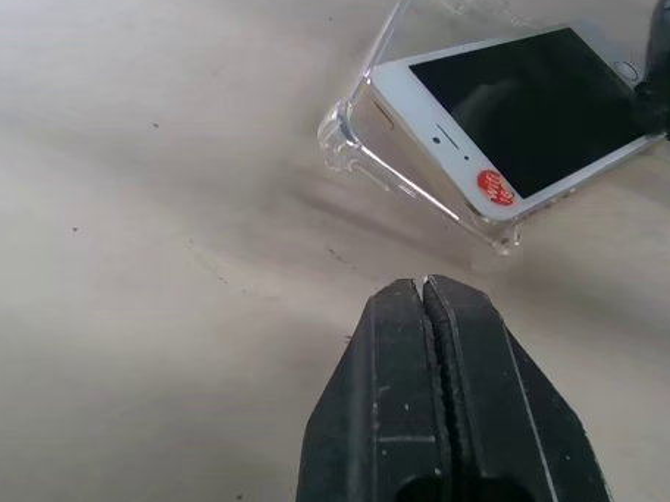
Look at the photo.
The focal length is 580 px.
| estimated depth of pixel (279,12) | 194 mm |
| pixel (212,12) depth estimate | 189 mm |
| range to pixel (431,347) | 71 mm |
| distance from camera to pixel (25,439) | 102 mm |
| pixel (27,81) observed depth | 159 mm |
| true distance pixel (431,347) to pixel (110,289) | 78 mm |
